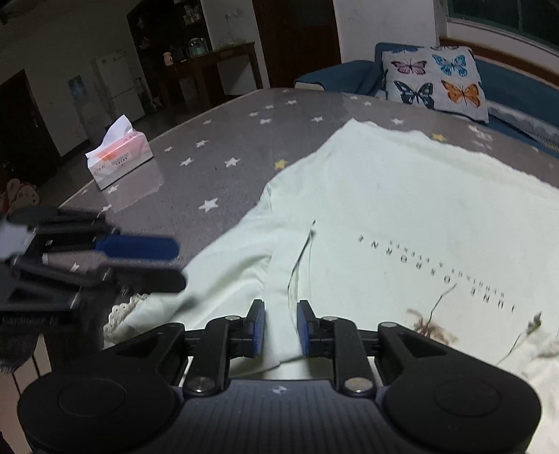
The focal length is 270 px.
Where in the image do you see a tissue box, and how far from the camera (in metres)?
(119, 156), 0.409 metres

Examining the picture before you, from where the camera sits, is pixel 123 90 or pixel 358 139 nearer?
pixel 358 139

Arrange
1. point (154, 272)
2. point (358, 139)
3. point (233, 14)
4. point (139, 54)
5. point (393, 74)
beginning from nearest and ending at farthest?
point (154, 272), point (358, 139), point (393, 74), point (233, 14), point (139, 54)

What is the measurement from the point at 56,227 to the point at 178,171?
26.3 centimetres

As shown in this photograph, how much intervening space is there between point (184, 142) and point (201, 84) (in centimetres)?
193.0

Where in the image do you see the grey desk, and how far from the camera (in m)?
(214,150), 0.413 m

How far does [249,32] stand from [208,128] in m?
2.388

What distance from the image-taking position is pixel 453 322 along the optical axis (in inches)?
5.83

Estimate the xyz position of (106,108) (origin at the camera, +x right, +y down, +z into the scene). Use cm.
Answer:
(-277.6, -196.3, 337.3)

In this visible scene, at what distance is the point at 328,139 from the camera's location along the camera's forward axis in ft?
1.168

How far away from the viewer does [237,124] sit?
495mm

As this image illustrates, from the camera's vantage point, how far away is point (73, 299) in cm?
9.3

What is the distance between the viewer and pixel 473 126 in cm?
36.9

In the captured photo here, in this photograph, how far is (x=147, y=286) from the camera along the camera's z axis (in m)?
0.134

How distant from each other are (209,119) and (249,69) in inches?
93.70

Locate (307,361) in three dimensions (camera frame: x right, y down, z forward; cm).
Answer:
(1.7, 8.2, 15.0)

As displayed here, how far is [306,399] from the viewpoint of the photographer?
0.049m

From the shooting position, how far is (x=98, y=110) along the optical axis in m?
3.304

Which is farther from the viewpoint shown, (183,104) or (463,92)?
(183,104)
